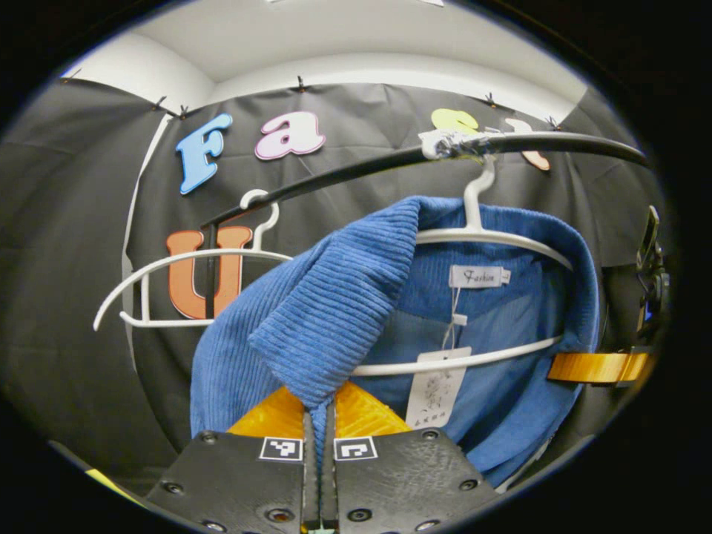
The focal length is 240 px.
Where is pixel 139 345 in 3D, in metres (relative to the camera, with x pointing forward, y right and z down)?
(0.518, -0.732, 0.313)

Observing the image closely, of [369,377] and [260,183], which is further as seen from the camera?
[260,183]

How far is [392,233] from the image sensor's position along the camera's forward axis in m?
0.113

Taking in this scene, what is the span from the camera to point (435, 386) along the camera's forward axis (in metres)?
0.150

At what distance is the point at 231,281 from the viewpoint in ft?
1.784

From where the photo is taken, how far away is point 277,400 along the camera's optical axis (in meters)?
0.098

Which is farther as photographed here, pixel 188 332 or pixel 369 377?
pixel 188 332

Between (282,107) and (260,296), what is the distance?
0.830 meters

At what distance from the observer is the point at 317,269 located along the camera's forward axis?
4.28 inches

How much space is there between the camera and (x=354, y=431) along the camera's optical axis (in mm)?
75

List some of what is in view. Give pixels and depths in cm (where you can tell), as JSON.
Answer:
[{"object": "paper tag", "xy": [436, 386], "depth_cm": 15.0}, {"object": "blue ribbed corduroy shirt", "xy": [321, 311], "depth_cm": 10.3}, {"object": "black horizontal rail", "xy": [366, 169], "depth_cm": 18.4}, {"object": "white plastic hanger", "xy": [492, 237]}]

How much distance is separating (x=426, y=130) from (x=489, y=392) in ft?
2.359

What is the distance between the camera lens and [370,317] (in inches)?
4.10

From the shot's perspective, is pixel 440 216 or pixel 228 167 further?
pixel 228 167

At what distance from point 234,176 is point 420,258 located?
0.653m

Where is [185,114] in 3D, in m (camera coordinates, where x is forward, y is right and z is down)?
(0.595, -0.667, -0.746)

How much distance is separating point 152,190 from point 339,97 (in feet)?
2.457

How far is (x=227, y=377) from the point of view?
10.8cm
